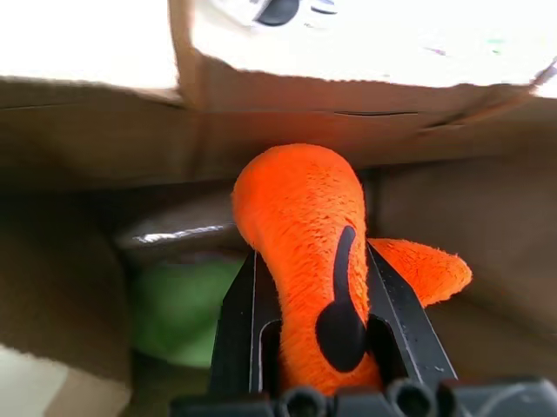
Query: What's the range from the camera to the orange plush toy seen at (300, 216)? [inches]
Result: 2.7 inches
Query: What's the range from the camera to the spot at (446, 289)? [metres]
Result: 0.106 metres
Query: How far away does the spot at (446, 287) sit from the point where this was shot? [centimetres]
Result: 10.6 centimetres
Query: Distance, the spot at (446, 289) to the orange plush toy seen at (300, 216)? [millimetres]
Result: 66 millimetres
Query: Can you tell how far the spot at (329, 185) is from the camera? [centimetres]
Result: 7.4 centimetres
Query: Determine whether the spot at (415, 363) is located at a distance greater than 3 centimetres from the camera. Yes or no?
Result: yes
